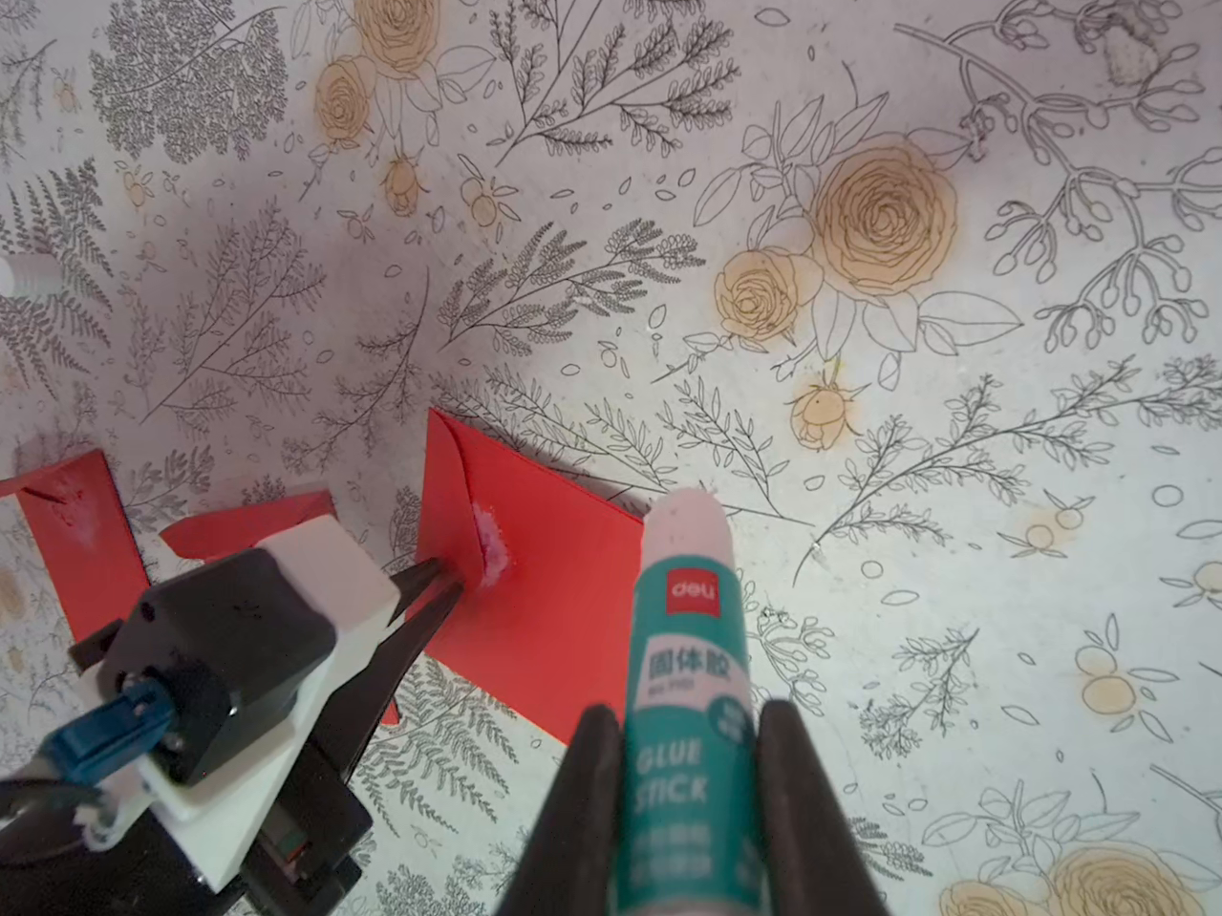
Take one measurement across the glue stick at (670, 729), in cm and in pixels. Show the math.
Actual size: about 1.7 cm
Opposite edges: (625, 733), (752, 723)
Size in the image = sqrt((752 - 625)^2 + (733 - 723)^2) = 127 px
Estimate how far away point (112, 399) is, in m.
0.351
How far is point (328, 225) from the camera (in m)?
0.264
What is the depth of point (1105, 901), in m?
0.195
